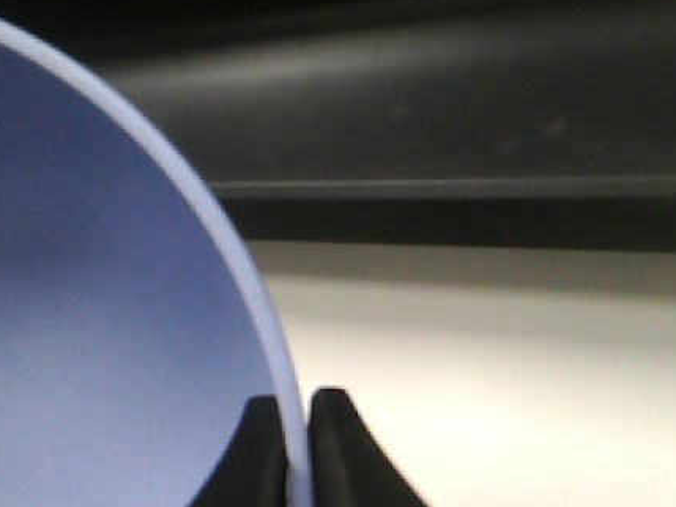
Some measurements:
Q1. Along the viewing direction, how far away is the surface at (367, 95) (inches)? No need to be exact. Leave out the unit.
A1. 13

Q2. Compute the norm of the vector from the surface at (396, 503) to the surface at (475, 77). [inches] No need to be exact. Leave out the unit.
A2. 9

Q3. Camera-to-surface at (475, 77) range (inches)? No need to be exact. Leave out the unit.
A3. 12

Q4. How far does the surface at (445, 66) lie from the point of view of this shot (inches)? No need to be exact. Leave out the unit.
A4. 12

Q5. Is the surface at (396, 503) at less than 8 in from the camera? Write 1 for yes and 0 for no.
A5. 1

Q6. Farther one, the surface at (170, 485) or the surface at (659, 11)?
A6. surface at (659, 11)

Q7. Could you tell me how far apart the surface at (659, 11) and the surface at (170, 485) really are (inches)? No need to be exact. Leave out the unit.
A7. 9

Q8. What depth does the camera see the surface at (18, 98) at (inches)? No need to be exact. Leave out the unit.
A8. 5

